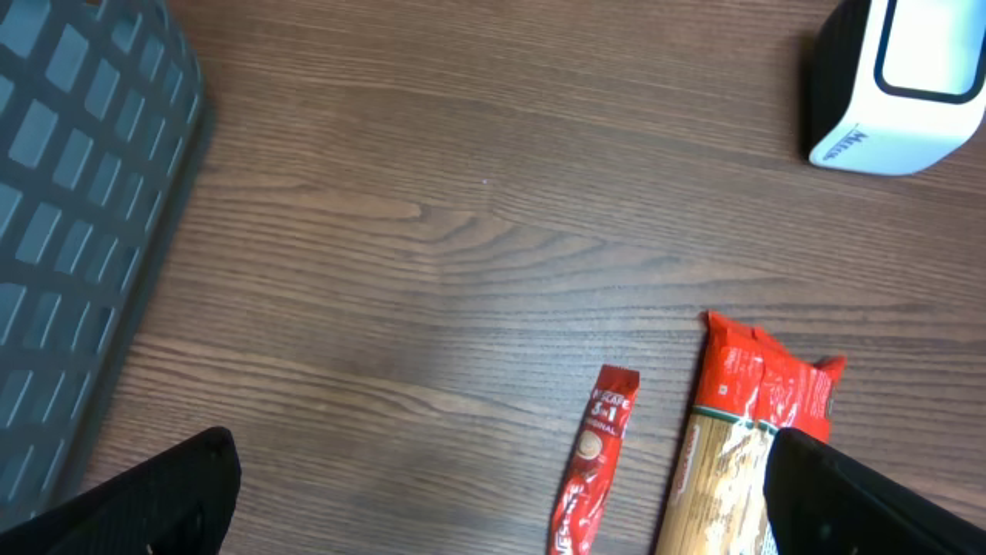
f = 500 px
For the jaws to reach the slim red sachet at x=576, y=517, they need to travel 2.0 inches to the right, 7.6 inches down and 5.5 inches forward.
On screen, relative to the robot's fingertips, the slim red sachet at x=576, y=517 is lower.
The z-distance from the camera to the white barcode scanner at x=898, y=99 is 12.6 inches.
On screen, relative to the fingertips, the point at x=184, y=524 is lower.
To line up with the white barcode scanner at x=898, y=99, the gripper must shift right.
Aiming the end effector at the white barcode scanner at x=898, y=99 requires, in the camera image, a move up.
